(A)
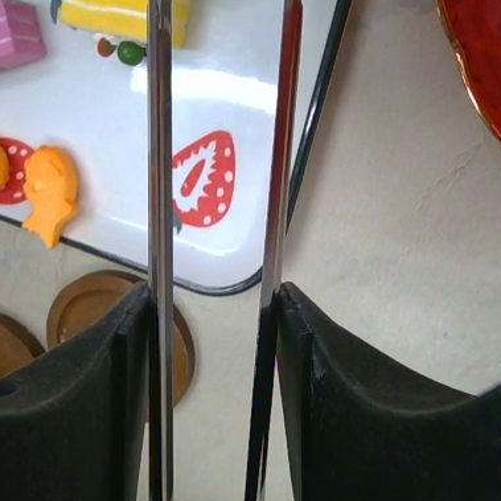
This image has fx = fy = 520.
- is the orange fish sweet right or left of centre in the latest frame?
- Left.
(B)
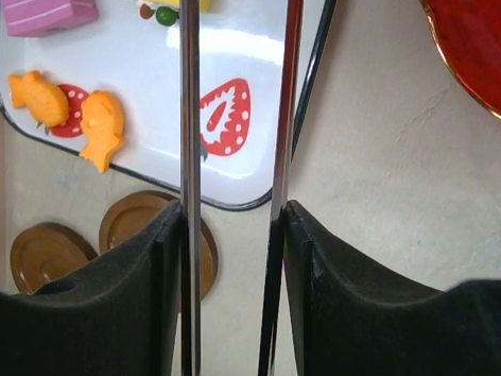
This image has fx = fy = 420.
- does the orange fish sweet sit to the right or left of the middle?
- Left.
